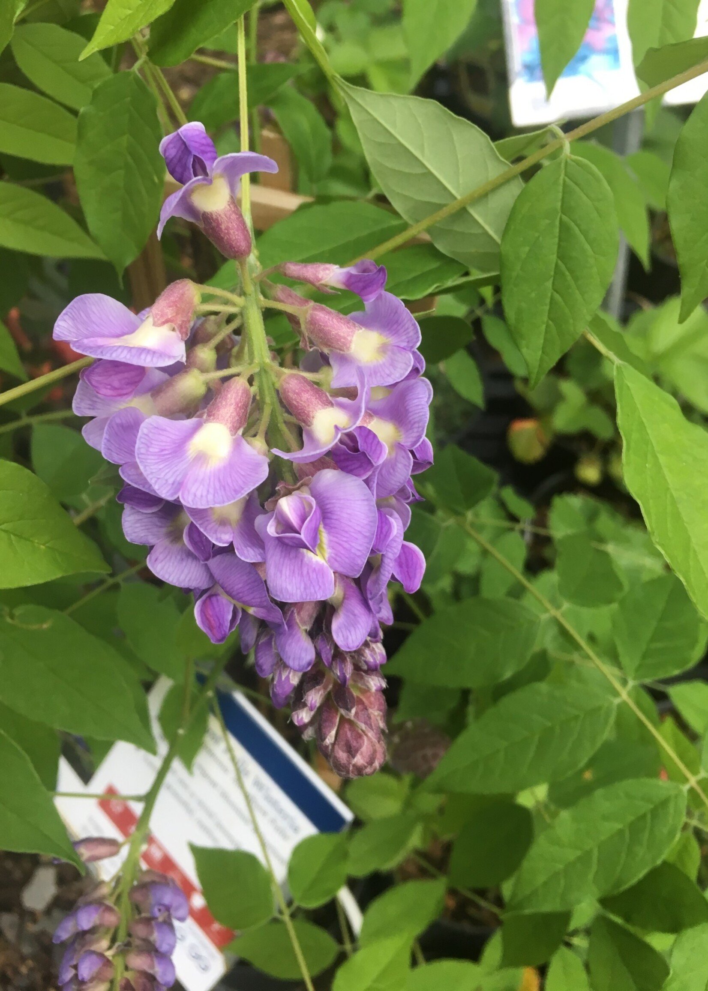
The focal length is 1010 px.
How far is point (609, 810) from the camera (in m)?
0.237
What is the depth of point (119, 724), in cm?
22.4
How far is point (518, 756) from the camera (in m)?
0.250
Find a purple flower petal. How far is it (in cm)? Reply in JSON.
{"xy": [344, 521], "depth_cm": 16.6}
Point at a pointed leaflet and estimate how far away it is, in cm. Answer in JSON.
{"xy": [557, 260], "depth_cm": 19.8}
